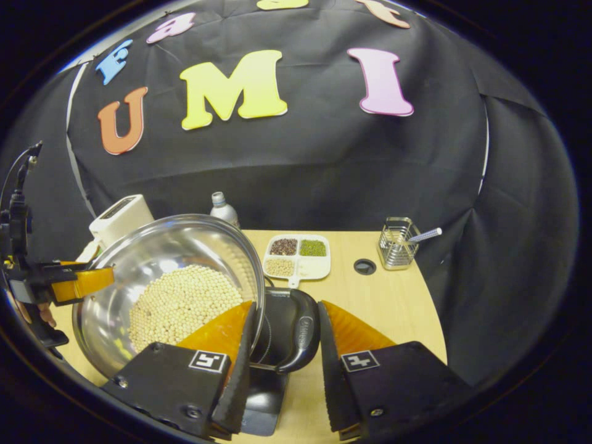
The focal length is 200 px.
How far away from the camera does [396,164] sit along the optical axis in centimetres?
55.7

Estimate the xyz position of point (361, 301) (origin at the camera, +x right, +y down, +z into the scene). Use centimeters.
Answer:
(13.3, 17.8, 35.4)

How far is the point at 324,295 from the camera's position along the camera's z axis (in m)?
0.378

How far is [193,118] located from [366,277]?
29.49 inches

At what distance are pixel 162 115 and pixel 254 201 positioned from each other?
0.530 meters

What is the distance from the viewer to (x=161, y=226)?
0.233m

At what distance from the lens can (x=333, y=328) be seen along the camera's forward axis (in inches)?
3.85

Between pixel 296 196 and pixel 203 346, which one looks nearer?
pixel 203 346

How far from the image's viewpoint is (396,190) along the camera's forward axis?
0.606 meters

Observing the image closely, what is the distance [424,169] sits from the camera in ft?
1.767

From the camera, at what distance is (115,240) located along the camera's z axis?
0.396 metres

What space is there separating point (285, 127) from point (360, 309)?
1.896 feet

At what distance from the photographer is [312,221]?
714mm

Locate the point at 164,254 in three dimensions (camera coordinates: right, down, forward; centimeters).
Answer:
(-18.5, 5.2, 23.3)

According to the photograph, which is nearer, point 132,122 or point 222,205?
point 222,205

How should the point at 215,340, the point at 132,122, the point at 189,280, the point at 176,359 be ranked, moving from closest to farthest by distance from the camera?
the point at 176,359 < the point at 215,340 < the point at 189,280 < the point at 132,122

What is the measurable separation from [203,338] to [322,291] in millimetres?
337

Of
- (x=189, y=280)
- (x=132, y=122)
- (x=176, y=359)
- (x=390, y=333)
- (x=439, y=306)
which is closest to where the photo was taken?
(x=176, y=359)

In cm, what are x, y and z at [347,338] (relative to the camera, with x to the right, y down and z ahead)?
(2.8, 6.9, 8.5)

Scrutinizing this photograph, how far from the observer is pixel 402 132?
1.615 feet

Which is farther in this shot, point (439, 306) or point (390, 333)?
point (439, 306)

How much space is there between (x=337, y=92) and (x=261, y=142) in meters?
0.298

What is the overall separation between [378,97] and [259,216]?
61.6 cm
